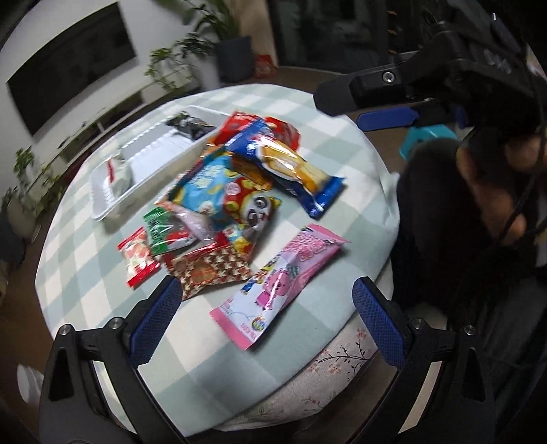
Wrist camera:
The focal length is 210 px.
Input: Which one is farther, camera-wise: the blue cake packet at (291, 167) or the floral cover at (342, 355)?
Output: blue cake packet
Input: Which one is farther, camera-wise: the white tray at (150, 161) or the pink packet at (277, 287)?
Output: white tray
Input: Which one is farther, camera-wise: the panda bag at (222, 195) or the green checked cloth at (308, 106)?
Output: green checked cloth
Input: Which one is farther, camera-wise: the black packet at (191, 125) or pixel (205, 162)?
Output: black packet at (191, 125)
